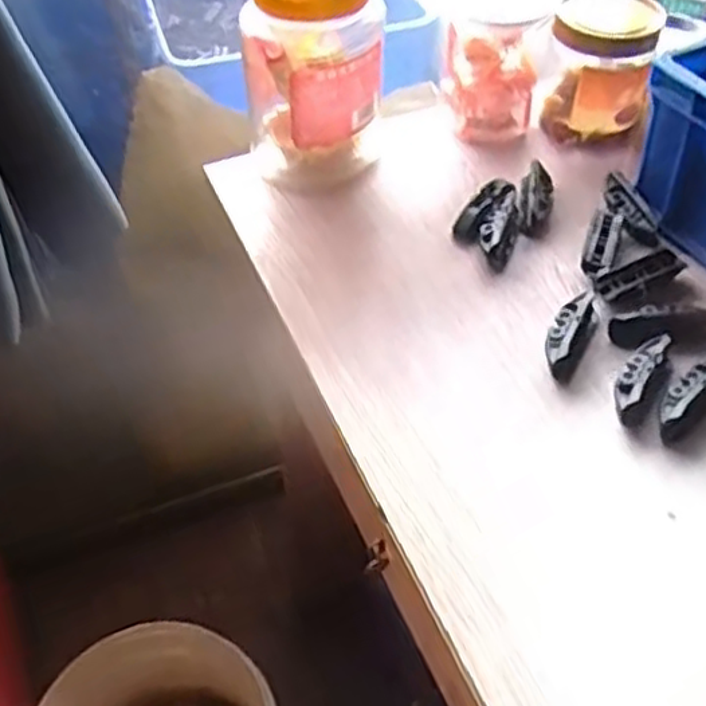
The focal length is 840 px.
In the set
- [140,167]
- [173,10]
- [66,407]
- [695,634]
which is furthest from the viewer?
[173,10]

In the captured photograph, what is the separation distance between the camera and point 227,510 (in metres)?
1.309

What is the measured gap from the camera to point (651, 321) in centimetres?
54.9

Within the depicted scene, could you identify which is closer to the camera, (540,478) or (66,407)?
(540,478)

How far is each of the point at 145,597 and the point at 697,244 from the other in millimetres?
953

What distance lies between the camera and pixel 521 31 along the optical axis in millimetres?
675

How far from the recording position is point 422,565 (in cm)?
46.1

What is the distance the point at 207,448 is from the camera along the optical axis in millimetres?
1282

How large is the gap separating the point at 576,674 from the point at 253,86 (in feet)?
1.563

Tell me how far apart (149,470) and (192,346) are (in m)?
0.228

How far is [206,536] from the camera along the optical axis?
1299 millimetres

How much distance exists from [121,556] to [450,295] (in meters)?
0.905

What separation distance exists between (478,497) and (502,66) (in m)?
0.366

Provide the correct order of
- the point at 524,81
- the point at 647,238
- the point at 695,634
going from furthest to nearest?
1. the point at 524,81
2. the point at 647,238
3. the point at 695,634

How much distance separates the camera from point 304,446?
4.213 feet

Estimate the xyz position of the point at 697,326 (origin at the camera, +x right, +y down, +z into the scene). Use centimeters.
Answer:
(22.2, -1.7, 54.5)

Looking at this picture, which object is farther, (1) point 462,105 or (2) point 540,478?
(1) point 462,105

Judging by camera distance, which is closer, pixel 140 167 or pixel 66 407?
pixel 140 167

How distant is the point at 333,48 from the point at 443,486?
0.329m

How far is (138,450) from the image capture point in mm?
1280

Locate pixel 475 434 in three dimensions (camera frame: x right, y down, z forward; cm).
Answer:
(7.4, 4.9, 51.5)

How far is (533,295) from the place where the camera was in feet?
1.936

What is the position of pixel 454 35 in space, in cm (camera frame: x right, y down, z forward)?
(8.1, -25.3, 65.5)
